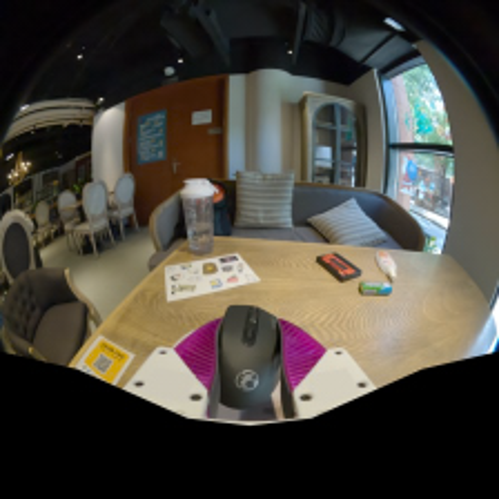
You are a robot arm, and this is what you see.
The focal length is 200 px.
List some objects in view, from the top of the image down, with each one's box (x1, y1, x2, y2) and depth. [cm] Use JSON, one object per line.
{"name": "wooden display cabinet", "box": [301, 91, 368, 187], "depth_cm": 191.0}
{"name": "striped pillow", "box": [234, 172, 294, 227], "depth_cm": 138.6}
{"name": "white dining chair", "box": [109, 174, 138, 241], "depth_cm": 249.1}
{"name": "clear plastic bottle", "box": [180, 178, 216, 254], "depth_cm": 49.0}
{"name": "gray sofa", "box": [149, 180, 425, 270], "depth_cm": 122.1}
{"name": "white dining chair", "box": [74, 180, 116, 256], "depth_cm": 187.9}
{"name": "striped pillow", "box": [307, 198, 388, 247], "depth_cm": 121.4}
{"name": "white plastic tube", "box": [376, 250, 397, 281], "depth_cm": 48.7}
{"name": "black and red box", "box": [316, 252, 361, 283], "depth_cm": 49.7}
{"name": "white sticker sheet", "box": [165, 254, 261, 301], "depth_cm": 46.2}
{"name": "green battery", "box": [359, 281, 392, 296], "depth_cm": 38.9}

